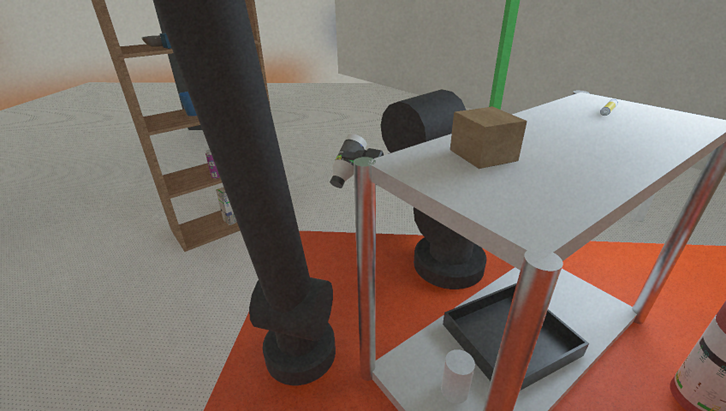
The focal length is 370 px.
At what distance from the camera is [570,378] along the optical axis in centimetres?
47.0

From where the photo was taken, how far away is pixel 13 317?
1.434m

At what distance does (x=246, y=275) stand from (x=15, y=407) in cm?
80.2

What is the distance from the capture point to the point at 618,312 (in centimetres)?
56.2

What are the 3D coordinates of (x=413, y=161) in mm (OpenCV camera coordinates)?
(47, -40, 336)

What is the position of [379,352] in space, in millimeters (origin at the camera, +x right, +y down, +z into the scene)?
(24, 211, 528)

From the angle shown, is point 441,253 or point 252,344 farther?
point 441,253

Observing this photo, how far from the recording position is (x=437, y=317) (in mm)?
582

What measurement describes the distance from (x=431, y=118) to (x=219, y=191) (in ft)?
5.086

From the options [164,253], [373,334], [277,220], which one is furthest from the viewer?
[164,253]

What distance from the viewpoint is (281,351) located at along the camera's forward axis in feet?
1.611

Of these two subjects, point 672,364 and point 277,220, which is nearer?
point 277,220

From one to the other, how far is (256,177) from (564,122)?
1.133 ft

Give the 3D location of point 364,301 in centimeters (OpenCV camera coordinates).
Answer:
(0.1, 10.9, 41.6)

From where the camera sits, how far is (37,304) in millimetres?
1491

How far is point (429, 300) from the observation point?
24.08 inches

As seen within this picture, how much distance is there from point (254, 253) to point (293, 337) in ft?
0.491

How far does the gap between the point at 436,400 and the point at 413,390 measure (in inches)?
1.16

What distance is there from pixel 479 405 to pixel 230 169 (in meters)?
0.392

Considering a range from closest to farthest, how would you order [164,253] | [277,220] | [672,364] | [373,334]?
1. [277,220]
2. [373,334]
3. [672,364]
4. [164,253]

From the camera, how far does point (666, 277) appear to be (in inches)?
20.31

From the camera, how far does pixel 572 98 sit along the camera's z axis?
508 millimetres

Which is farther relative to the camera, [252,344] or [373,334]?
[252,344]
